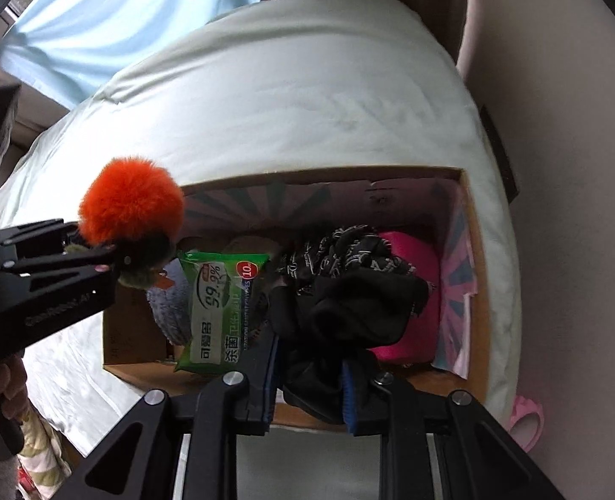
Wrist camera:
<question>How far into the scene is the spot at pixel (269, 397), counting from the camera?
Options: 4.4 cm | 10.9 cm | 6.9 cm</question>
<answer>6.9 cm</answer>
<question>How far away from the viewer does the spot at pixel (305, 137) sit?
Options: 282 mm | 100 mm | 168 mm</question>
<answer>282 mm</answer>
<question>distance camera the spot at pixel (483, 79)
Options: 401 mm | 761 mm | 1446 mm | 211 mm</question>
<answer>401 mm</answer>
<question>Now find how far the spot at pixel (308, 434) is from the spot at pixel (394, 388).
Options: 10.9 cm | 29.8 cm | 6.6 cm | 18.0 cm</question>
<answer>18.0 cm</answer>
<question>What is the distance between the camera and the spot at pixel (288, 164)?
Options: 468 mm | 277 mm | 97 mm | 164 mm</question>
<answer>277 mm</answer>
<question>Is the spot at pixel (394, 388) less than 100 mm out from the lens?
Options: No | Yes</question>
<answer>Yes</answer>
